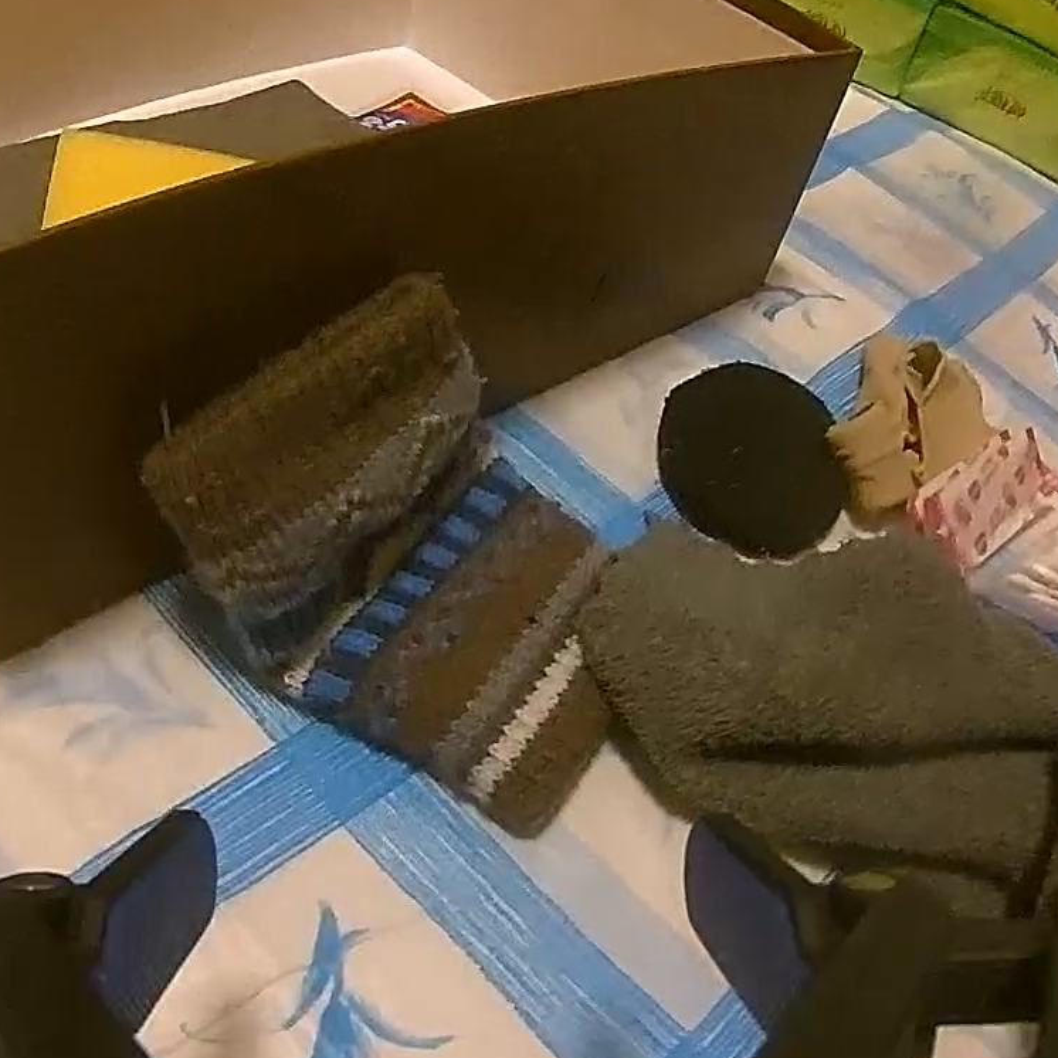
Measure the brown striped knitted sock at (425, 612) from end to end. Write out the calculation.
Physical size ≈ 12.7 cm
Edge pixels: (274, 360), (550, 819)
Apparent size = √((550 - 274)² + (819 - 360)²) = 536 px
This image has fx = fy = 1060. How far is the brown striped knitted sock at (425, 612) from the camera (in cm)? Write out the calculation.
Depth = focal length × physical size / apparent size = 1060 × 12.7 / 536 = 25.1 cm
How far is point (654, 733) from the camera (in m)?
0.26
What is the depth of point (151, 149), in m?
0.32
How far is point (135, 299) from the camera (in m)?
0.20
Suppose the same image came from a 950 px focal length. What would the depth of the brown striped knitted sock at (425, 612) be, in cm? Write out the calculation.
Depth = focal length × physical size / apparent size = 950 × 12.7 / 536 = 22.5 cm
